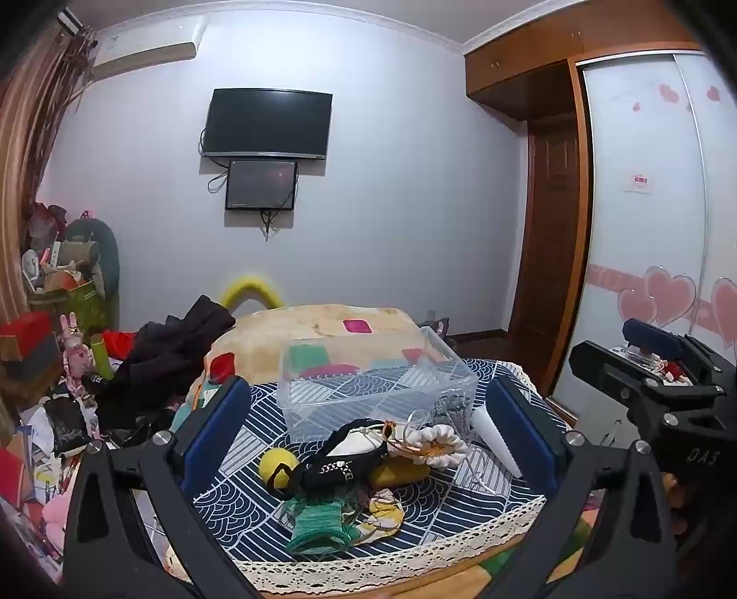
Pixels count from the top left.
[request] For this image, determine the depth of the white drawstring bag at pixel column 438, row 445.
[reply] 0.24 metres
[request] Which is more close to camera, the patchwork blanket at pixel column 332, row 327 or the blue patterned tablecloth at pixel column 465, row 512?
[reply] the blue patterned tablecloth
[request] Depth to pixel column 179, row 212, please.
[reply] 1.33 metres
[request] camera distance: pixel column 526, row 322 less than pixel column 352, row 156? True or false?
[reply] false
[request] From this vantage point, how far off is pixel column 506, row 240?
[reply] 2.22 metres
[request] As seen in the photo, which lies farther from the camera: pixel column 408, row 120 or pixel column 242, row 69?
[reply] pixel column 408, row 120
